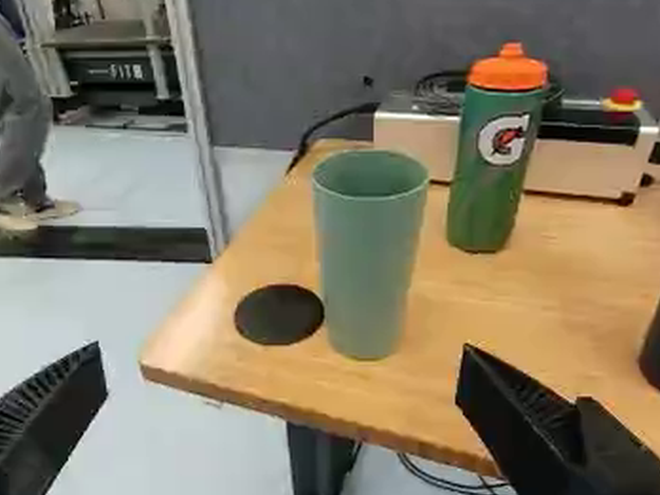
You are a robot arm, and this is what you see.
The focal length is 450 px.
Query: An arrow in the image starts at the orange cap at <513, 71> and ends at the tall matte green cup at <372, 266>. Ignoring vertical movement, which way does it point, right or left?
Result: left
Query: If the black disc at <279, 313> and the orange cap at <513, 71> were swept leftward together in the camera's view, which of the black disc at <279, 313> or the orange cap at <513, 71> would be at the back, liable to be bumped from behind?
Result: the orange cap
